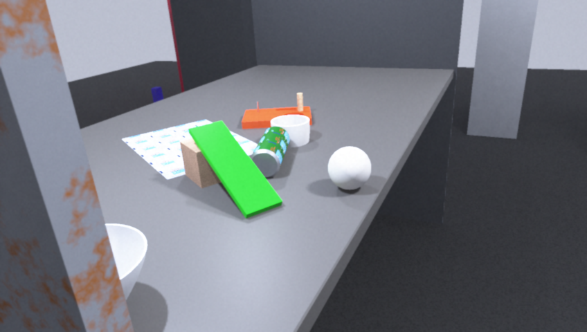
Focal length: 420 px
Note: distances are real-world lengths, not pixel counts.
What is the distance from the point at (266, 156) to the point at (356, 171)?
About 6 inches.
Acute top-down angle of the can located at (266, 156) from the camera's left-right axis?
About 83°.
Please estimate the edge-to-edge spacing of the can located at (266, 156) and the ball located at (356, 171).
About 3 inches.
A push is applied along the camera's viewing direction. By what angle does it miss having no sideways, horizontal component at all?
About 67°.
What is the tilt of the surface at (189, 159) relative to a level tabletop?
About 90°.
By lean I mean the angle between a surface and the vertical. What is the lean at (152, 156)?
About 90°.
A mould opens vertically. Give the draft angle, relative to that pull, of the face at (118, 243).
About 27°.
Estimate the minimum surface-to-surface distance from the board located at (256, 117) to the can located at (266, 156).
About 6 inches.
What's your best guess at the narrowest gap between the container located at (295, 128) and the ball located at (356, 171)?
About 7 inches.
